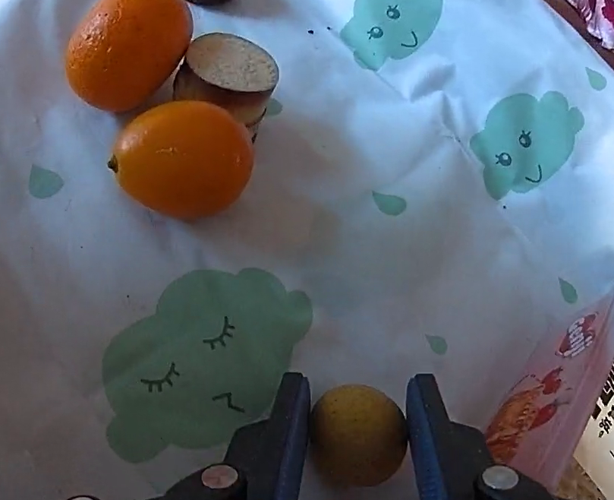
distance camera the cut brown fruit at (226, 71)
roughly 0.139 metres

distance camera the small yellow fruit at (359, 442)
roughly 0.103 metres

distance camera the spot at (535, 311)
roughly 0.179 metres

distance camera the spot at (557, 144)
roughly 0.196 metres

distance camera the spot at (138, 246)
roughly 0.130 metres

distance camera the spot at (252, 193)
roughly 0.155 metres

